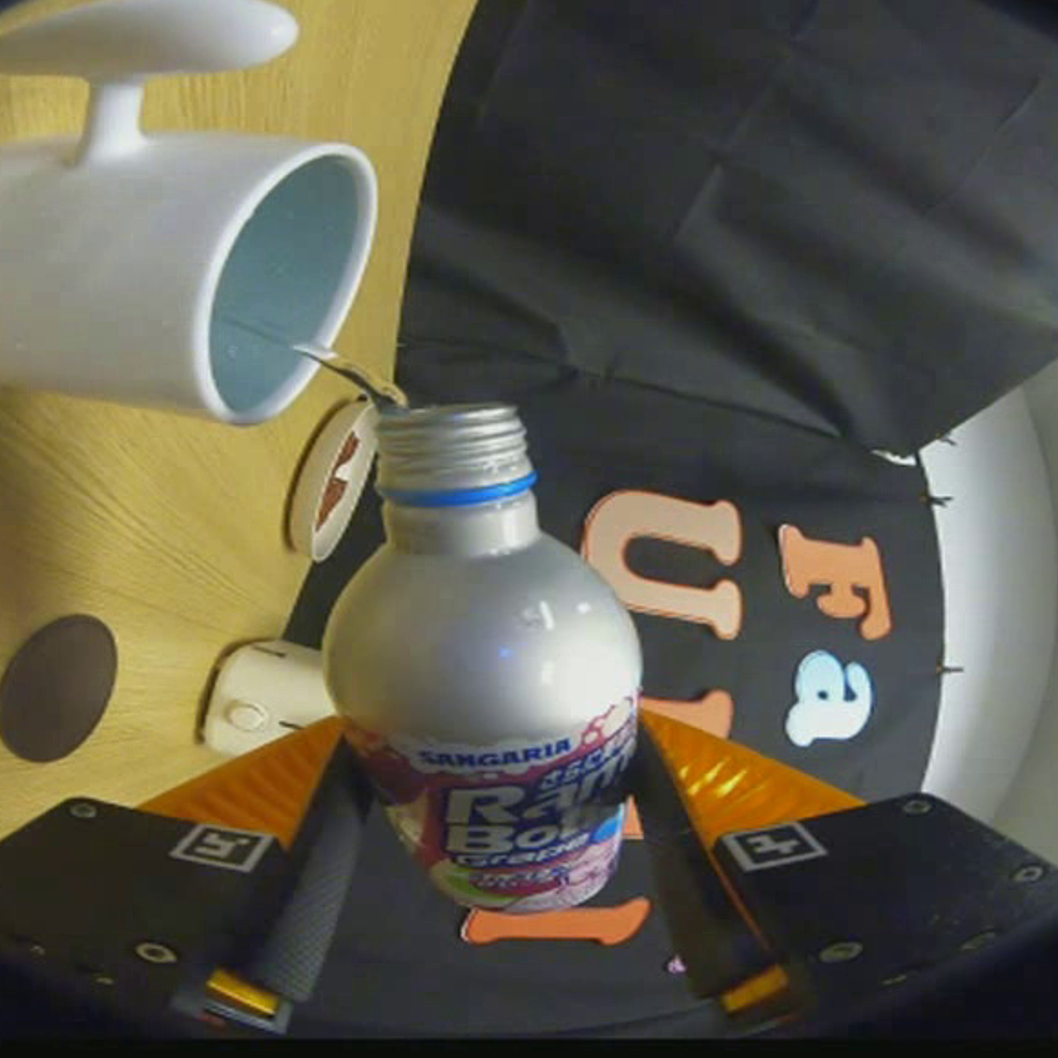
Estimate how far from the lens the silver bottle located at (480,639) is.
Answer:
9.5 centimetres
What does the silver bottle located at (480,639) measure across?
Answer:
5.8 centimetres
